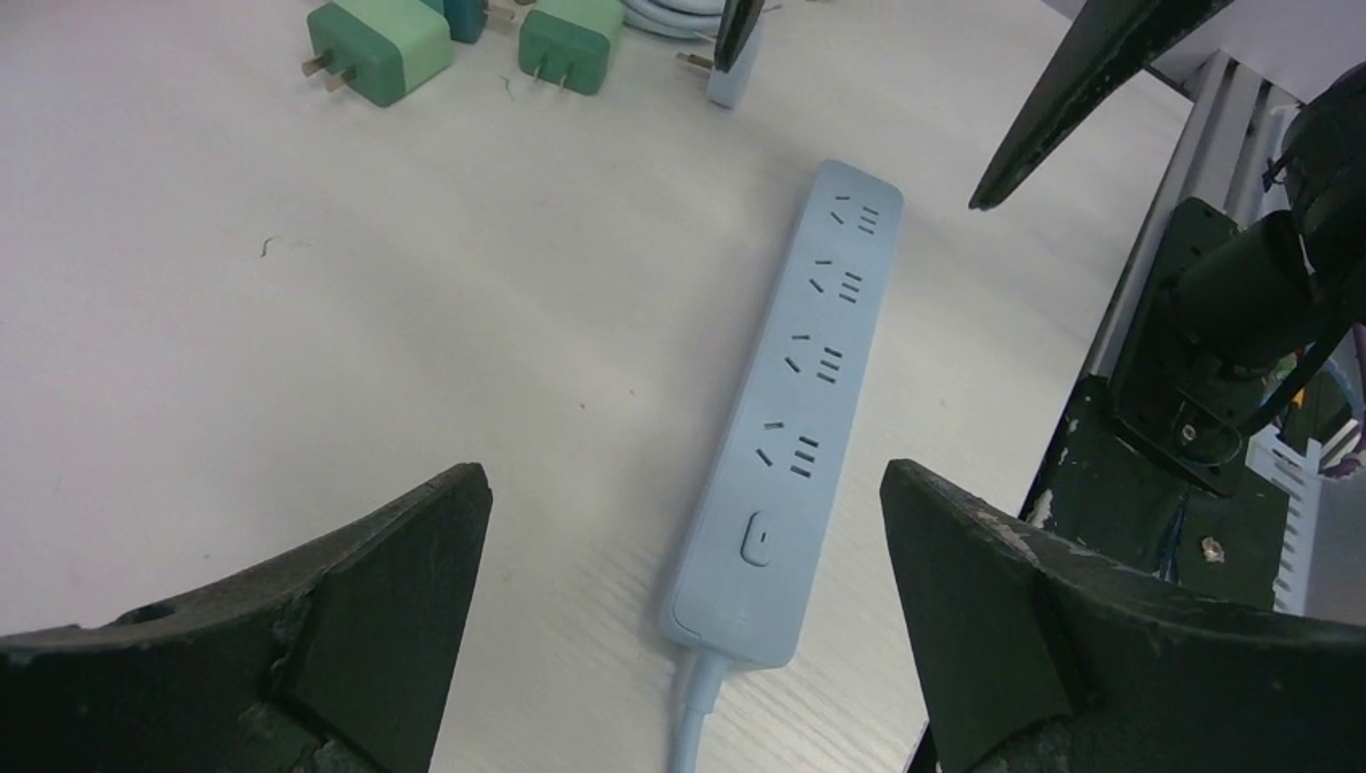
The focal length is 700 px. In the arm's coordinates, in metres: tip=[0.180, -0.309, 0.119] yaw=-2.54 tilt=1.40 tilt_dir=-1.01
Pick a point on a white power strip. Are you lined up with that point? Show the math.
White power strip: at (736, 596)
Going straight down, the gripper lands at: (615, 591)
Gap right in the picture ≈ 0.036 m
Gap up in the picture ≈ -0.005 m
Picture right, in the arm's axes = (cos(yaw), sin(yaw)) = (cos(-2.54), sin(-2.54)) = (-0.824, -0.566)
Picture up, in the arm's axes = (-sin(yaw), cos(yaw)) = (0.566, -0.824)
Move = gap right × picture right + gap up × picture up = 0.036 × (-0.824, -0.566) + (-0.005) × (0.566, -0.824) = (-0.032, -0.016) m
New position = tip + move = (0.180, -0.309) + (-0.032, -0.016) = (0.148, -0.325) m
Distance to move = √((-0.032)² + (-0.016)²) = 0.036 m
Lined up (within 0.02 m)? 0.036 ≥ 0.02, so no
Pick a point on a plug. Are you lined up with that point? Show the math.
Plug: at (382, 39)
Going straight down, the gripper lands at: (615, 591)
Gap right in the picture ≈ -0.116 m
Gap up in the picture ≈ 0.217 m
Picture right, in the arm's axes = (cos(yaw), sin(yaw)) = (cos(-2.54), sin(-2.54)) = (-0.824, -0.566)
Picture up, in the arm's axes = (-sin(yaw), cos(yaw)) = (0.566, -0.824)
Move = gap right × picture right + gap up × picture up = -0.116 × (-0.824, -0.566) + 0.217 × (0.566, -0.824) = (0.218, -0.113) m
New position = tip + move = (0.180, -0.309) + (0.218, -0.113) = (0.398, -0.422) m
Distance to move = √(0.218² + (-0.113)²) = 0.246 m
Lined up (within 0.02 m)? 0.246 ≥ 0.02, so no
